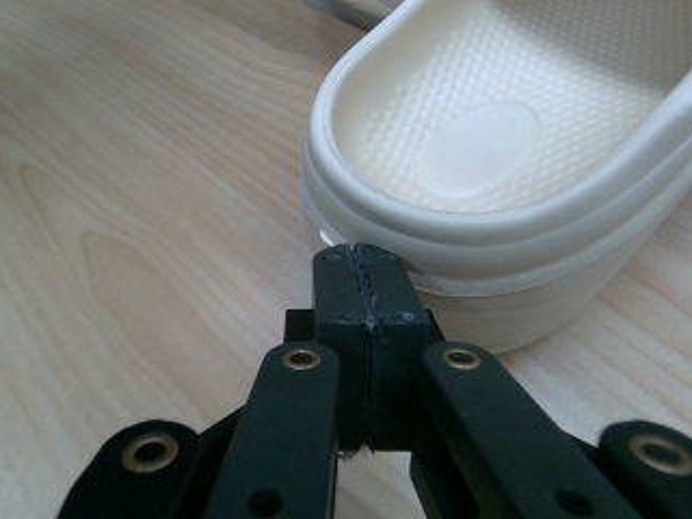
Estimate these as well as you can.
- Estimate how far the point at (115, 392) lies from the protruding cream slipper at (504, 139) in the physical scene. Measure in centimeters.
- 14.2 cm
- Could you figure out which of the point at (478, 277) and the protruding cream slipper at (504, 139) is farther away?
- the protruding cream slipper at (504, 139)
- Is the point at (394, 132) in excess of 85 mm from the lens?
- yep
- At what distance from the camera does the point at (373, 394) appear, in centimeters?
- 7.8 cm
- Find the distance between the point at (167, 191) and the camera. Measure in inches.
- 7.4 in
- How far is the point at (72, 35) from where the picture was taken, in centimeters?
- 25.3 cm
